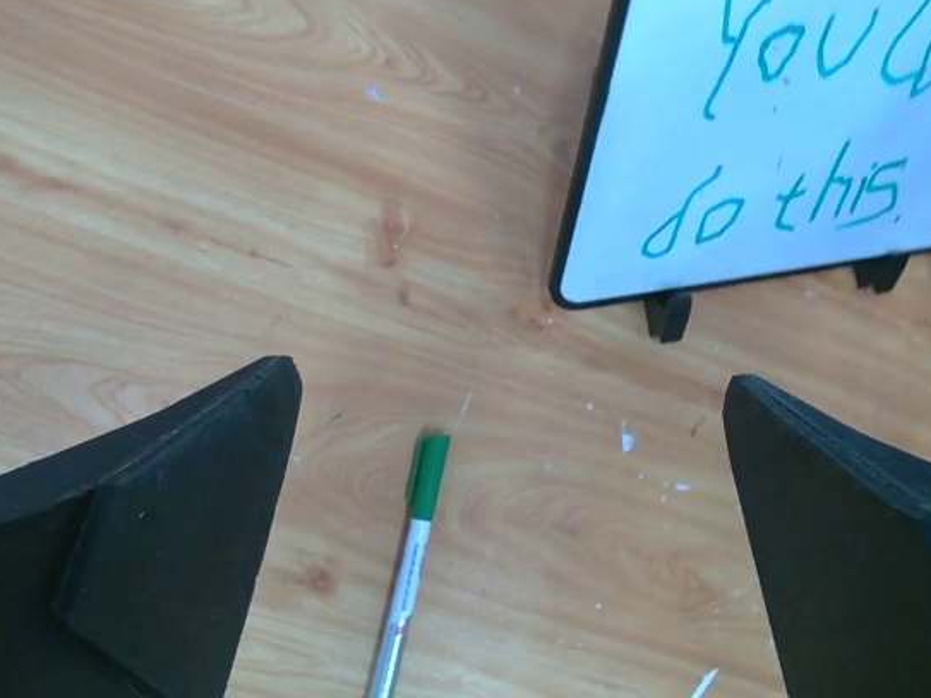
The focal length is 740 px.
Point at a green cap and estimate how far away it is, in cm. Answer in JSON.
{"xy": [431, 453], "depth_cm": 36.0}
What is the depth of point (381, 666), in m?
0.339
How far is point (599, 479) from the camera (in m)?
0.394
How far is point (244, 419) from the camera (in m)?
0.121
